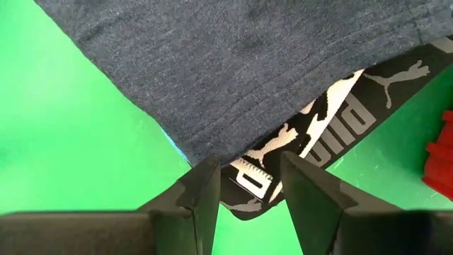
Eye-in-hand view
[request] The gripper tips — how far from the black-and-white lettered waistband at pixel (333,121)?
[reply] The black-and-white lettered waistband at pixel (333,121) sits 6.4 cm from the gripper's fingertips.
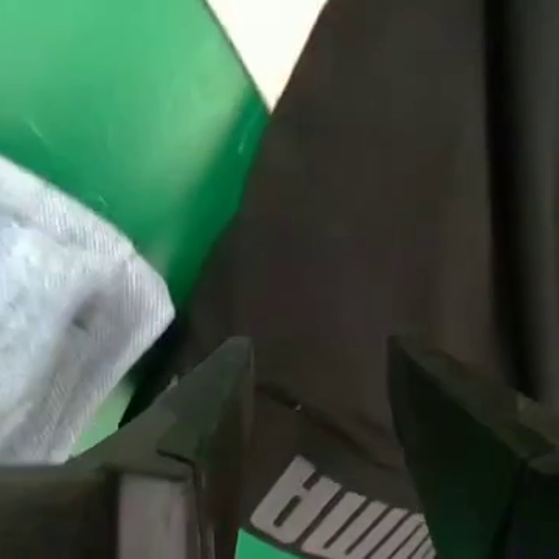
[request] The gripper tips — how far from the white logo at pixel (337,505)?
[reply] The white logo at pixel (337,505) sits 10.9 cm from the gripper's fingertips.
